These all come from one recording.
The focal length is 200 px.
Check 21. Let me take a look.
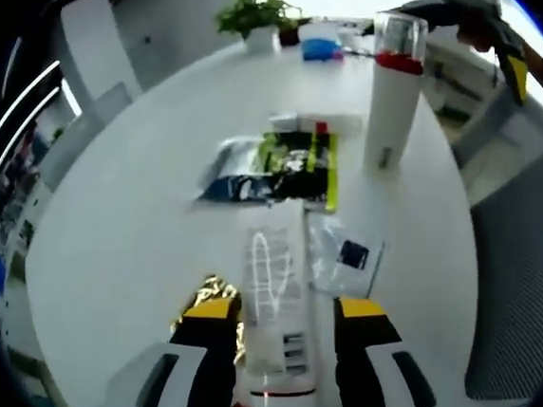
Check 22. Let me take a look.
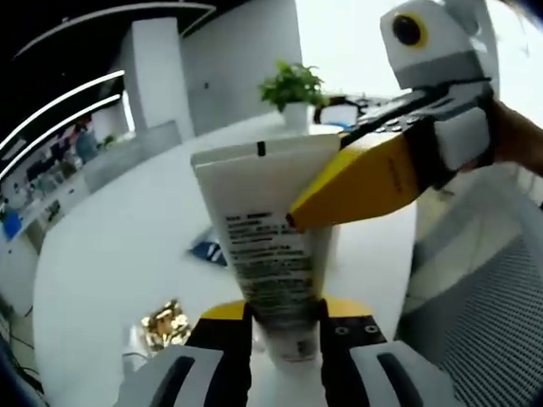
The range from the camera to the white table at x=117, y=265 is 11 inches.
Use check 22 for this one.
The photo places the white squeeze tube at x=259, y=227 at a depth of 3 inches.
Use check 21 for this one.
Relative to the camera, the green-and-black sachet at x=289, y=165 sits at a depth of 9 inches.
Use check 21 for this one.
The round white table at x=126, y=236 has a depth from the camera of 8 inches.
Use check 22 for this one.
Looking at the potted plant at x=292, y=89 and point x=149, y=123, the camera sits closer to the potted plant at x=292, y=89.
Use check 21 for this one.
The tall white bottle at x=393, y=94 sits 5 inches from the camera.
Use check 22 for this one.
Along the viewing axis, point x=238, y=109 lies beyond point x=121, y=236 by 89 inches.
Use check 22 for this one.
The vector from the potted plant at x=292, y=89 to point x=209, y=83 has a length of 95 inches.
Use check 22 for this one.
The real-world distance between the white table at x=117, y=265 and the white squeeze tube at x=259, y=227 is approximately 15 inches.
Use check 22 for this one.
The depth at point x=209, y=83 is 101 inches.
